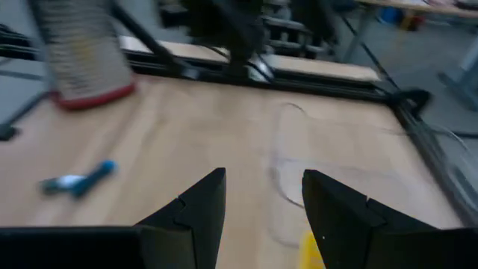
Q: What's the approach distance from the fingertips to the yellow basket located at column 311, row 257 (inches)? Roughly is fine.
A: 4 in
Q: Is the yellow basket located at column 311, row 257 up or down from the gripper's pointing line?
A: Down
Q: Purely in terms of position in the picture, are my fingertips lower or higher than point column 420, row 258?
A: Higher
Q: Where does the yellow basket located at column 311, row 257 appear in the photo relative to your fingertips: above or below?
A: Below
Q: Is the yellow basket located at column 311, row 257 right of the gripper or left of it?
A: Right
